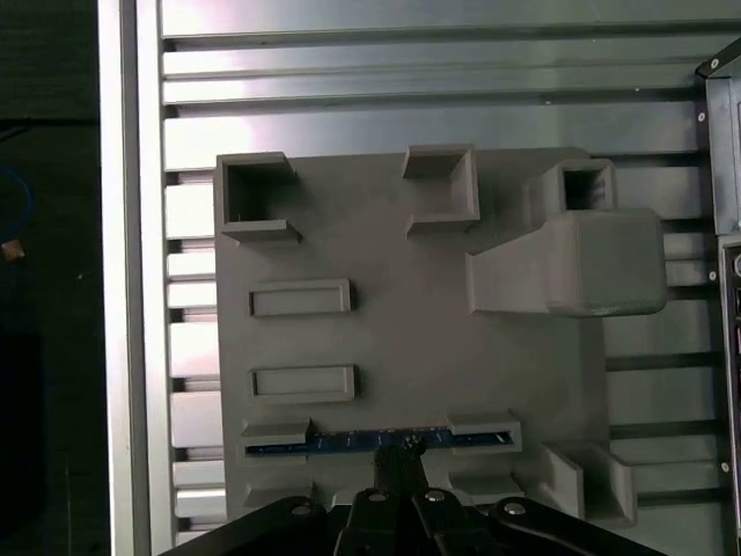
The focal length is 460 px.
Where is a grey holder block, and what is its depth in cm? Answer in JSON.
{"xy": [593, 263], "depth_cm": 11.9}
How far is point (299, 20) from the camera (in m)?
0.267
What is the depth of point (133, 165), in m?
0.264
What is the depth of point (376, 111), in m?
0.266
